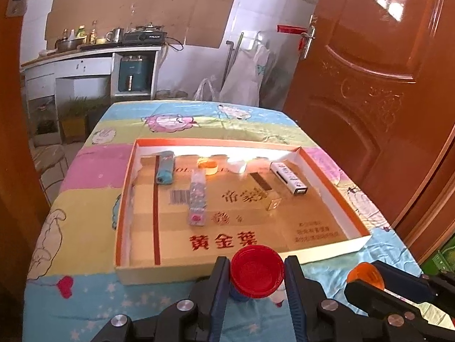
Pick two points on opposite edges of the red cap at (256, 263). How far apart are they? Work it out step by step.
True size: about 3.1 cm
Opposite edges: (256, 244), (256, 298)
Size in the image = 298 - 244 = 54 px
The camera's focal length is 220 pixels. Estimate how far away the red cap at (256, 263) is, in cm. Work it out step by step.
Distance = focal length * true size / size in the image = 220 * 3.1 / 54 = 12.6 cm
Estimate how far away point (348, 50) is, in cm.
65.8
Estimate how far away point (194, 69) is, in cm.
168.4
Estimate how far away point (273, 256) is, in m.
0.125
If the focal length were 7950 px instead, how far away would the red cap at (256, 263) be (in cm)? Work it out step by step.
Distance = focal length * true size / size in the image = 7950 * 3.1 / 54 = 456.4 cm
